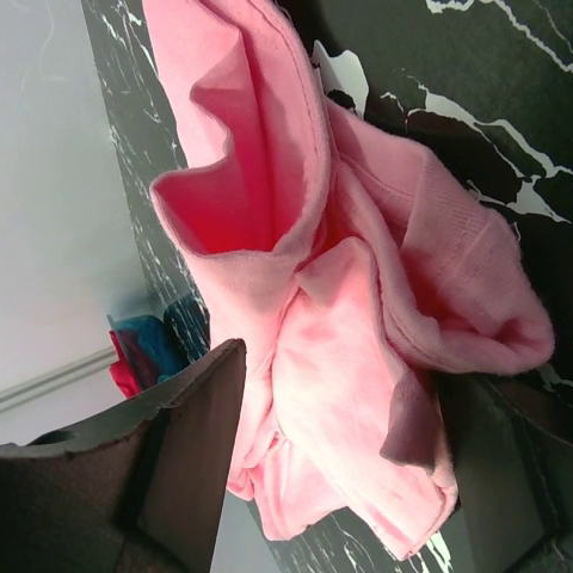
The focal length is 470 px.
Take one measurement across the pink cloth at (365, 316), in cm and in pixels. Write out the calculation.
Physical size ≈ 19.1 cm
Edges: (289, 25), (424, 541)
Size in pixels = √((424 − 289)² + (541 − 25)²) = 533 px
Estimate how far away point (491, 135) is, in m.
0.106
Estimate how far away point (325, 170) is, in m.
0.134
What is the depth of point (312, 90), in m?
0.134
